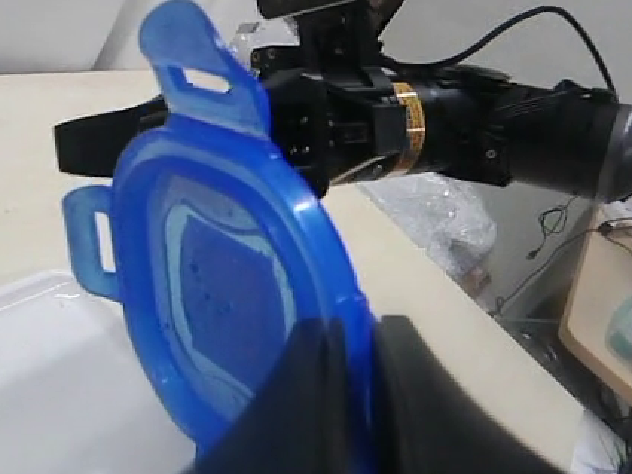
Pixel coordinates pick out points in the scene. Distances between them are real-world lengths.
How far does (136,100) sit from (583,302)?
0.87 meters

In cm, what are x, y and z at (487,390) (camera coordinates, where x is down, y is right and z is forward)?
(17.6, 19.7, 84.1)

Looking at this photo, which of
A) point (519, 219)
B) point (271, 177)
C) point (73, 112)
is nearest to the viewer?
point (271, 177)

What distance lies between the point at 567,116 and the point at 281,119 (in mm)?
168

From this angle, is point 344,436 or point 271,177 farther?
point 271,177

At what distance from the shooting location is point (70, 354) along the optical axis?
21.23 inches

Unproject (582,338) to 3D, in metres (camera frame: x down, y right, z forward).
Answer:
(0.165, 0.434, 1.184)

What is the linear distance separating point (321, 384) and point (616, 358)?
48.32 inches

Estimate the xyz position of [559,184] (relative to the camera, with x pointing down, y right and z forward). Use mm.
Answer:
(-29, 137, 404)

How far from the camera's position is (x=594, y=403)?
1.19 meters

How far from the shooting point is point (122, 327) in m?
0.59

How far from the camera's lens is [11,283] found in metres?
0.55

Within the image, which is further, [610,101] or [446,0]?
[446,0]

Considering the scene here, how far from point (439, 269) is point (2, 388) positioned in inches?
25.03

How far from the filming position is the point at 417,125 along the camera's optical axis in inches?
14.41

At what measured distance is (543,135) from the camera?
1.285 feet

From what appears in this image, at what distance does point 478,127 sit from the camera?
40.1 centimetres

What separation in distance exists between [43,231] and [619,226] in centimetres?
154.4

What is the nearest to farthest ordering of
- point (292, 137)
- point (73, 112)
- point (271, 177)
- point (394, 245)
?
1. point (271, 177)
2. point (292, 137)
3. point (73, 112)
4. point (394, 245)

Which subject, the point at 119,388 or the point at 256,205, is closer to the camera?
the point at 256,205

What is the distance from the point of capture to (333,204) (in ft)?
3.16

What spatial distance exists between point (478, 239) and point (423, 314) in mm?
863

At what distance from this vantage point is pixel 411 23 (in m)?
2.49
